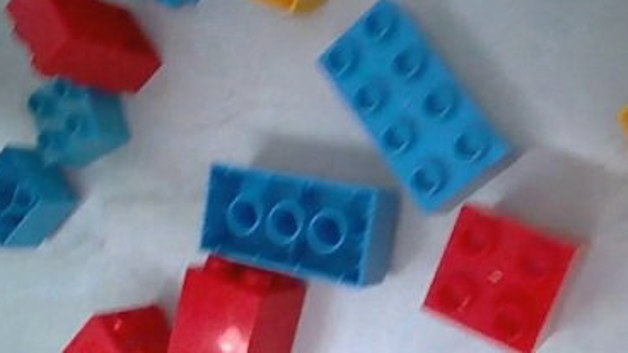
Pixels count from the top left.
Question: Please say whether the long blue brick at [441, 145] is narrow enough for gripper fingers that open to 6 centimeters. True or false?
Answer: true

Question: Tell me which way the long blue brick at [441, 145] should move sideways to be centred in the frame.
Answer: left

